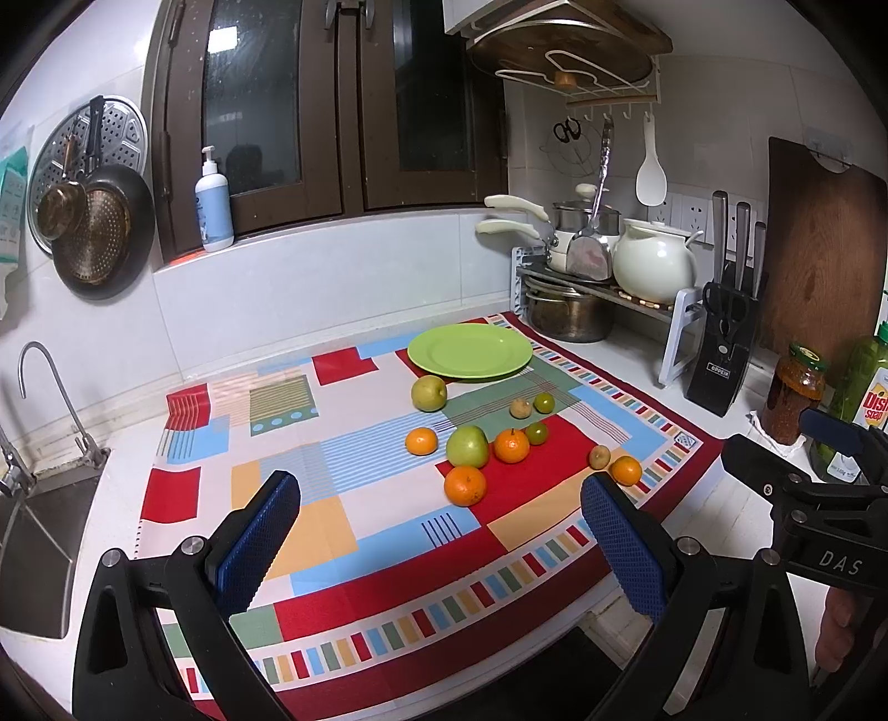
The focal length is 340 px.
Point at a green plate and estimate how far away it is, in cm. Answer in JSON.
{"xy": [464, 349], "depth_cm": 63.0}
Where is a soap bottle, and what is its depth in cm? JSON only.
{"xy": [214, 206], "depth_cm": 41.6}
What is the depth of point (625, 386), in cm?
50.1
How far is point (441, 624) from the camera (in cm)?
21.5
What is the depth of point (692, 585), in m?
0.05
